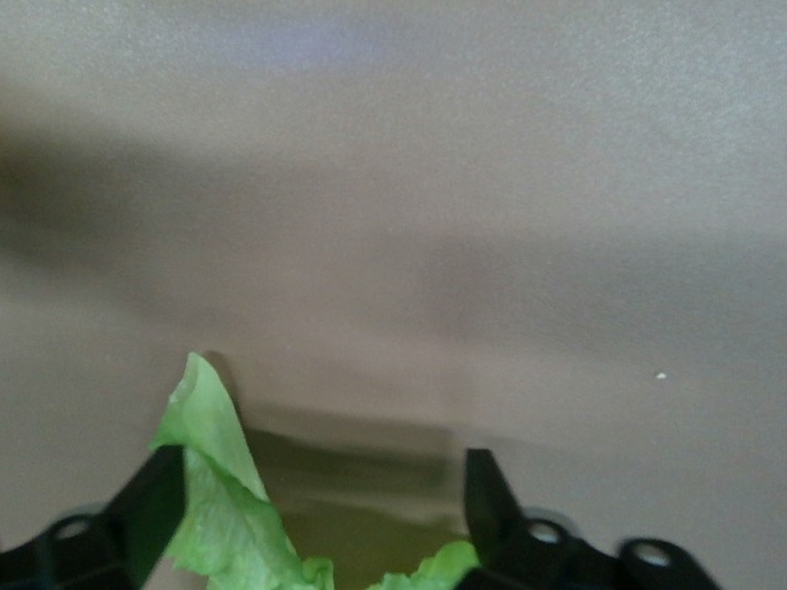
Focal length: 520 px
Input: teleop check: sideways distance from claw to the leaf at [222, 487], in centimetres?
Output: left by 3.2 cm
